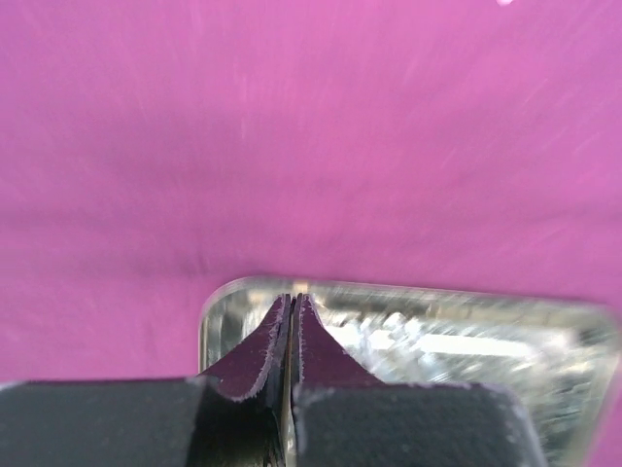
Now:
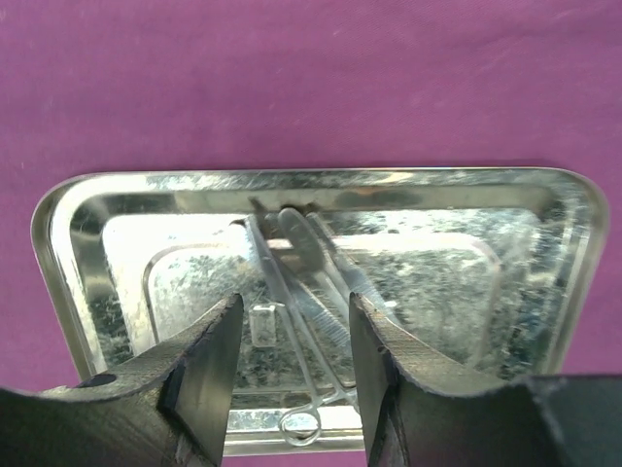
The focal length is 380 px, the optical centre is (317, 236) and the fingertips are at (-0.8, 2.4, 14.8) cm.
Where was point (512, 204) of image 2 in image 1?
[556, 328]
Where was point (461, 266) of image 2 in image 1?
[513, 368]
